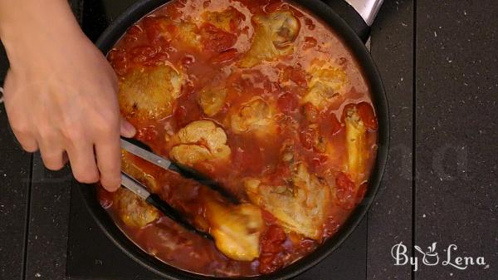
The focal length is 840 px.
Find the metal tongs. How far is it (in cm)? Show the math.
Position in the image: (154, 197)
Edges: (121, 139), (211, 239)
Span in the image = √((211 − 121)² + (239 − 139)²) = 135 px
Actual span ≈ 12.2 cm
Distance from the camera = focal length × actual span ÷ span in the image = 840 × 12.2 ÷ 135 = 75.9 cm
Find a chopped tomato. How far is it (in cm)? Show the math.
Position in the image: (217, 38)
Edges: (201, 32), (234, 44)
Span in the image = √((234 − 201)² + (44 − 32)²) = 35 px
Actual span ≈ 3.3 cm
Distance from the camera = focal length × actual span ÷ span in the image = 840 × 3.3 ÷ 35 = 79.2 cm
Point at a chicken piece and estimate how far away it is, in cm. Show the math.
Position in the image: (294, 201)
Edges: (244, 182), (326, 214)
Span in the image = √((326 − 244)² + (214 − 182)²) = 88 px
Actual span ≈ 8.0 cm
Distance from the camera = focal length × actual span ÷ span in the image = 840 × 8.0 ÷ 88 = 76.4 cm
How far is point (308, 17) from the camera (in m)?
0.79
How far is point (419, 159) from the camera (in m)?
0.85
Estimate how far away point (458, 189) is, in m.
0.85
